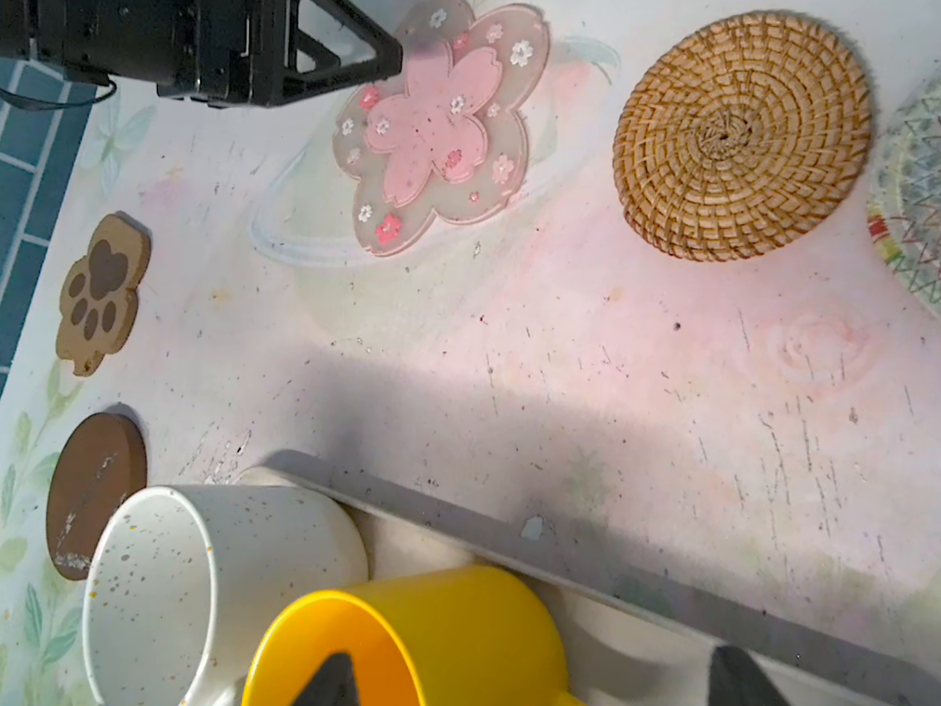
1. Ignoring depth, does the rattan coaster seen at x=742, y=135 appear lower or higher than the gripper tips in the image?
Higher.
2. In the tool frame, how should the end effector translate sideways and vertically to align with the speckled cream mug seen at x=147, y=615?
Left by 0.175 metres / down by 0.159 metres.
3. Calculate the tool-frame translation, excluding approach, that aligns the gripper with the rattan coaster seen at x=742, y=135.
Right by 0.096 metres / up by 0.032 metres.
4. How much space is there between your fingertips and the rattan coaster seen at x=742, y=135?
Approximately 0.238 metres.
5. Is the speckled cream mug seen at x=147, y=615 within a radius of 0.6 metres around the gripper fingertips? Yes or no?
Yes.
